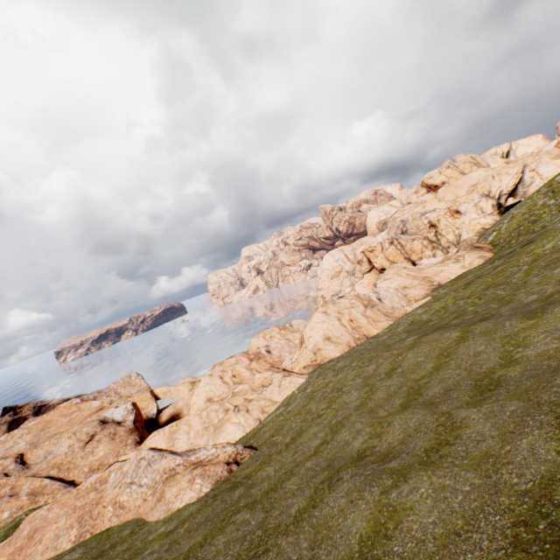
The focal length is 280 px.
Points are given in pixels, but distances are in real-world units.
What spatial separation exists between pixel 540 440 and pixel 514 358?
588 centimetres

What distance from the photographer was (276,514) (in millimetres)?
9320

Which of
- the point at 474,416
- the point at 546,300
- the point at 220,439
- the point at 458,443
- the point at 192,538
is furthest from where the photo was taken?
the point at 220,439

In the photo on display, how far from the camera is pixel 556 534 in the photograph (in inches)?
159

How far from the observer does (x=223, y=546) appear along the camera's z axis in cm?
883

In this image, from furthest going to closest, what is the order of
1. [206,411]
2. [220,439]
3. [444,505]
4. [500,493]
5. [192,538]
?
[206,411] → [220,439] → [192,538] → [444,505] → [500,493]

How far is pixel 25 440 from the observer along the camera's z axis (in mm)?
40438

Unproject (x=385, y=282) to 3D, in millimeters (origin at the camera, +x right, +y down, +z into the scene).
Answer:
(17334, 360, 46031)

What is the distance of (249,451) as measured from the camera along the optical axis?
56.9 ft

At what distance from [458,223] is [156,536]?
234 feet

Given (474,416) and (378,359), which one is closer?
(474,416)

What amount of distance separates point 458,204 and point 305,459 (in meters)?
69.7

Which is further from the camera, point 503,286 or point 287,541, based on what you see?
point 503,286

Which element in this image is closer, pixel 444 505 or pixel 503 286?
pixel 444 505

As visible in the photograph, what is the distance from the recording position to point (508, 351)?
11352 mm

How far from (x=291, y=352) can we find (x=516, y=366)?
3222 cm

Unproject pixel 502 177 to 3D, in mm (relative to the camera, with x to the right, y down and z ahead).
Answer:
(47197, -21790, 59344)

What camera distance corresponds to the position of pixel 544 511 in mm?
4496

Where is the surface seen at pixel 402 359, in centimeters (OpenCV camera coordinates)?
(729, 473, 1672)

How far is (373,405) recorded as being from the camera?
538 inches

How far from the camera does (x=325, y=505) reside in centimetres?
823

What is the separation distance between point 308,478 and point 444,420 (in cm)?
552

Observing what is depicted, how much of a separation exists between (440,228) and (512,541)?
68533 millimetres
